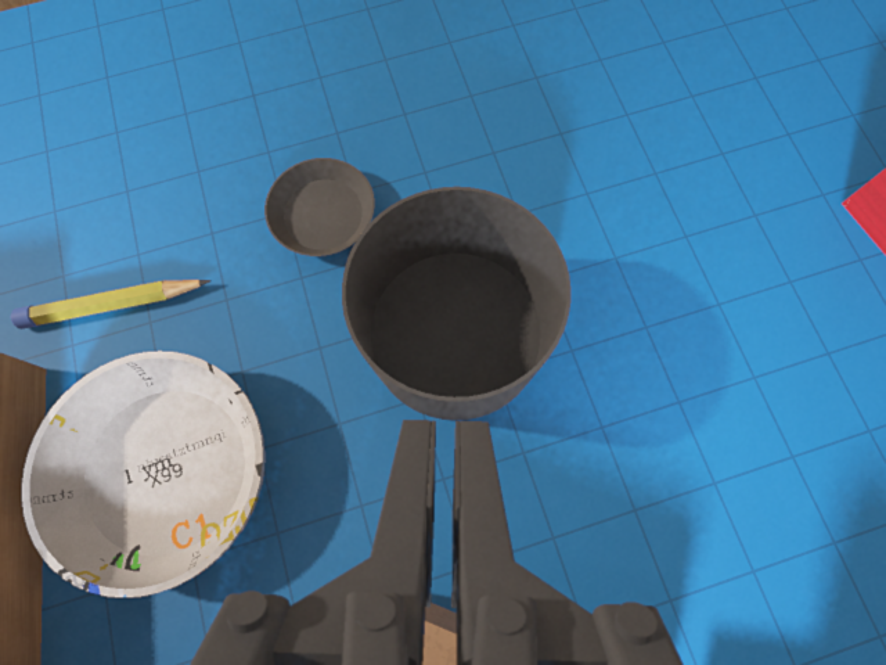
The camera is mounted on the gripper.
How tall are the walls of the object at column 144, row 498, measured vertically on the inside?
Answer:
Roughly 1.9 centimeters
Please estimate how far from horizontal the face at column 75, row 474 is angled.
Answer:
Roughly 43 deg
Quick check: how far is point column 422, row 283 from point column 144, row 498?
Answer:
Roughly 15.2 centimeters
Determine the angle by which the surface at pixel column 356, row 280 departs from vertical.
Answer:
Roughly 2 deg
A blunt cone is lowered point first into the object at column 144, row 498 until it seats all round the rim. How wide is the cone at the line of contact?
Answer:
Roughly 9.0 centimeters
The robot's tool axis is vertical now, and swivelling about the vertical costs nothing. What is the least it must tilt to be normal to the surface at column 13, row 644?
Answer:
Roughly 90 deg
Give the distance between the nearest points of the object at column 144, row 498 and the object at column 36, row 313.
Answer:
Roughly 3.5 centimeters
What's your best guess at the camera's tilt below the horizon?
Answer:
Roughly 73 deg
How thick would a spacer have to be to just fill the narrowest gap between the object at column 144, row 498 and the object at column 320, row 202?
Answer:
Roughly 6.5 centimeters
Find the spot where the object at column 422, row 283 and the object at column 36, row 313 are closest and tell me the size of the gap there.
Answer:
Roughly 7.8 centimeters
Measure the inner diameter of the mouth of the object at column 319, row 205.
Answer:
Roughly 5.1 centimeters
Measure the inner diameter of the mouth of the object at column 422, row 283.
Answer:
Roughly 8.2 centimeters
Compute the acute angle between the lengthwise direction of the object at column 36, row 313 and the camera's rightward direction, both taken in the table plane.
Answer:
Roughly 12 deg
